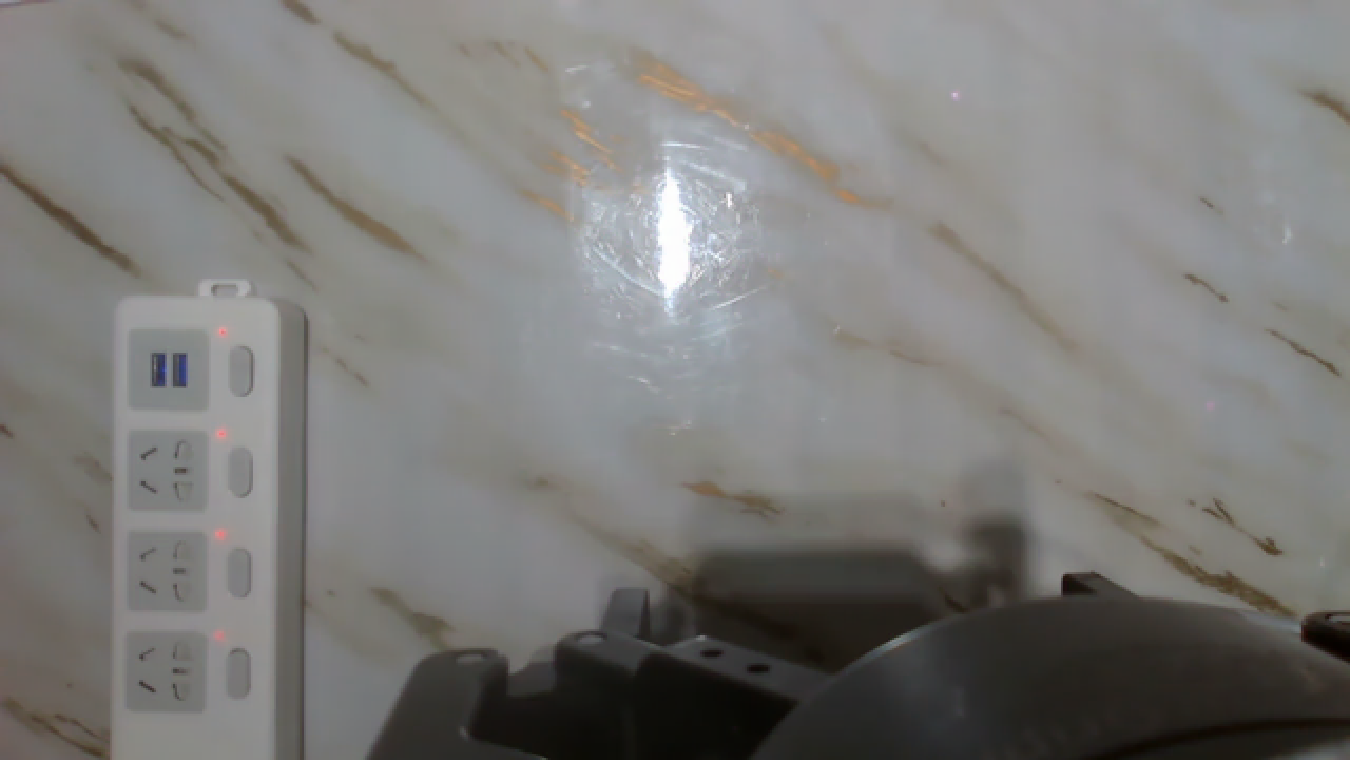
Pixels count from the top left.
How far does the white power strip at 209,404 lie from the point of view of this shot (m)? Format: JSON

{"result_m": 0.400}

